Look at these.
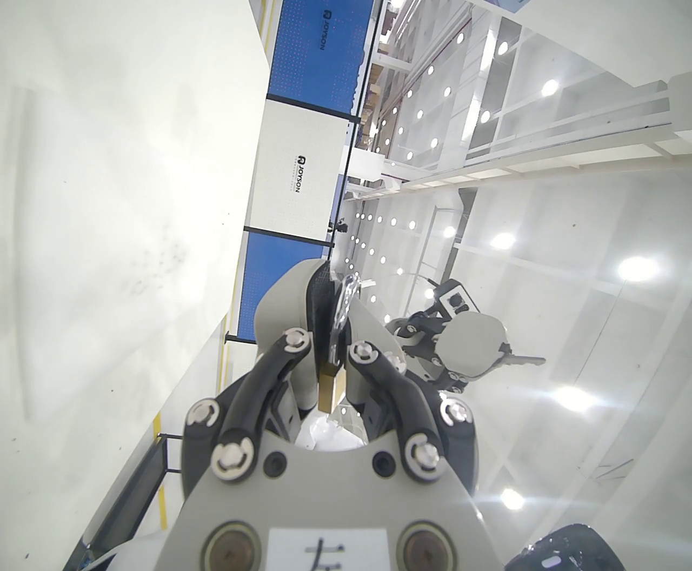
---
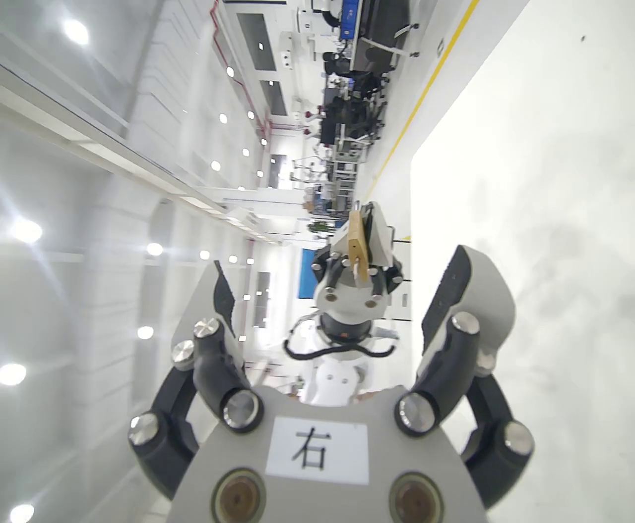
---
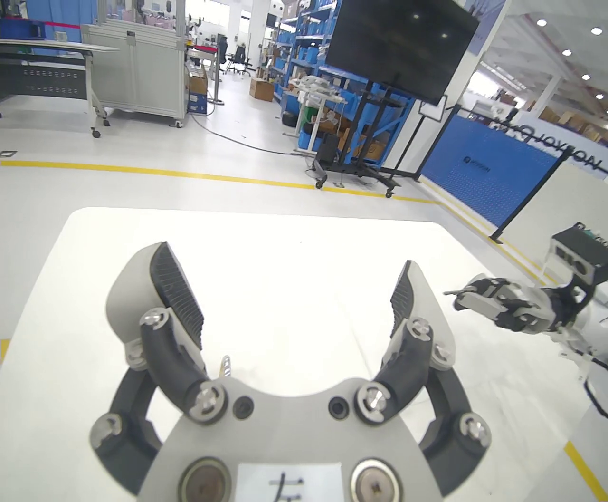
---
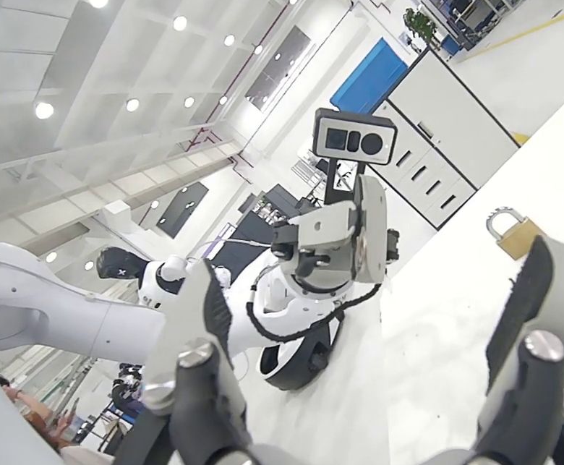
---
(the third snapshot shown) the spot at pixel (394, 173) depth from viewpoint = 3.06 m
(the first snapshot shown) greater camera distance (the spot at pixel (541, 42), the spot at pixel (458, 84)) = the spot at pixel (458, 84)
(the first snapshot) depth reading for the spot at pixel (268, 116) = 2.75 m
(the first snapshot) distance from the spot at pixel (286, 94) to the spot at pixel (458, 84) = 8.12 m
